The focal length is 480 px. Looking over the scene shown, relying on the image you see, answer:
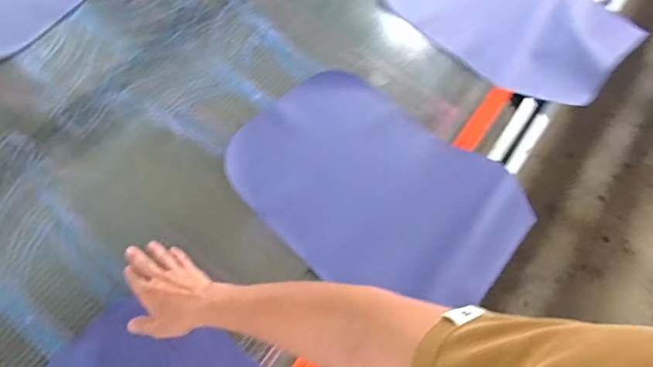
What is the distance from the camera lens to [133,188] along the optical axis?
789mm

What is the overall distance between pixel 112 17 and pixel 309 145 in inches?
18.82

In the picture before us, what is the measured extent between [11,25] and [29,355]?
61.4 cm

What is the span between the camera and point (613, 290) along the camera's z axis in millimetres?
1578

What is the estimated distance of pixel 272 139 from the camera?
84.3 centimetres

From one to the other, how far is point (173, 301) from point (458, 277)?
1.380 ft

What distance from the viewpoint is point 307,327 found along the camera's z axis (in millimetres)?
456

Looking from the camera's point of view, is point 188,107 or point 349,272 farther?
point 188,107

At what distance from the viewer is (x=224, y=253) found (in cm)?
75.3

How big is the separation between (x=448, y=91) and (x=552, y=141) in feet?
3.345

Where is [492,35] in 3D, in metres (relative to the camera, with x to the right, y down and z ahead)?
(0.348, -0.310, 1.011)

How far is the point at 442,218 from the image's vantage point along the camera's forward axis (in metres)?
0.766

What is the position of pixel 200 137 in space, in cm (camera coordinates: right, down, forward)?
(-21.8, -8.0, 83.6)

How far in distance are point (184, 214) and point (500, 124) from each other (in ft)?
1.902

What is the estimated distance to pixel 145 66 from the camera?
35.56 inches

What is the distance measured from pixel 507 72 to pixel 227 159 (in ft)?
1.977

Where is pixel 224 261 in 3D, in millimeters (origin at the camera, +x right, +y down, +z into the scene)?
(-158, 121, 749)

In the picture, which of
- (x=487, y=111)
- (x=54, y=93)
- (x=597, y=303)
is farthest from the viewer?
(x=597, y=303)

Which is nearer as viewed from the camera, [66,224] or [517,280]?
[66,224]

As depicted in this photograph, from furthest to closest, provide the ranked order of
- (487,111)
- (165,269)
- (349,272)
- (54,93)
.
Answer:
(487,111), (54,93), (349,272), (165,269)

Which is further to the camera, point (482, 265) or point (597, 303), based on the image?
point (597, 303)

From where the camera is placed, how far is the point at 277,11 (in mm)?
995

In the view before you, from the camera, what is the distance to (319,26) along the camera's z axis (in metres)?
0.987
